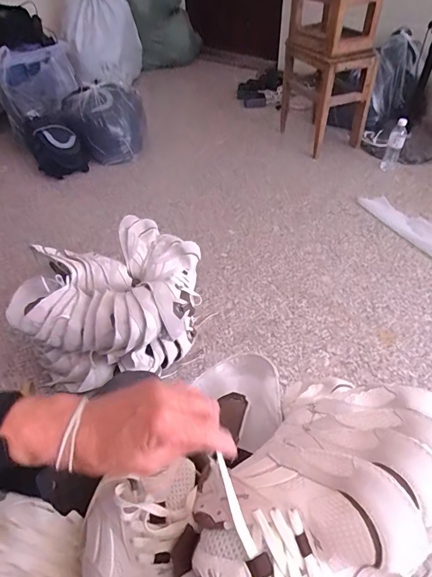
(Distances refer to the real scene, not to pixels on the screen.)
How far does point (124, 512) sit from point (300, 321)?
82.5 centimetres

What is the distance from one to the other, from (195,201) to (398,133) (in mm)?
879

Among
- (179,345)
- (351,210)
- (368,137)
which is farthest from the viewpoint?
(368,137)

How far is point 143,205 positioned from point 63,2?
0.811 meters

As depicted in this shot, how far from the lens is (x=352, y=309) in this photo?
44.29 inches

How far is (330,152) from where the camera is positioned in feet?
5.462

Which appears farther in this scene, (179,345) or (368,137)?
(368,137)

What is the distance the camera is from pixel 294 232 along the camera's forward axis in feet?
4.415

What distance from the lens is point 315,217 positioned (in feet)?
4.604

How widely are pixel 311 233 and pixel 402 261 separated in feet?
1.019

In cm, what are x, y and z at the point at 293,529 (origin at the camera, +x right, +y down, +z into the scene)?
(5.9, 18.5, 29.4)

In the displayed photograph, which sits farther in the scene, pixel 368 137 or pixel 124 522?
pixel 368 137

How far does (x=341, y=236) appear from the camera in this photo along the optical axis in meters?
1.335

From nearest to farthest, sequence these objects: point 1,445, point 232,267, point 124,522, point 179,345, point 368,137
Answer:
1. point 1,445
2. point 124,522
3. point 179,345
4. point 232,267
5. point 368,137

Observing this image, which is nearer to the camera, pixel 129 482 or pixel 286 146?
pixel 129 482

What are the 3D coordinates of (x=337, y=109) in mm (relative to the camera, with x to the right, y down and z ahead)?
(506, -746, 1593)

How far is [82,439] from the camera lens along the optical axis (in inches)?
11.31

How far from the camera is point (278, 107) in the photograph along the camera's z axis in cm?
193.3

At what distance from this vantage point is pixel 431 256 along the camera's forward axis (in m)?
1.276

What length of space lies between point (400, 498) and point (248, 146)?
1671 millimetres

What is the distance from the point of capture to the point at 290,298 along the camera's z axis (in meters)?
1.156

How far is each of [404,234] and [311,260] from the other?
1.233 ft

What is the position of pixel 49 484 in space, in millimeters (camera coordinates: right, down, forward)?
(-139, 164, 320)
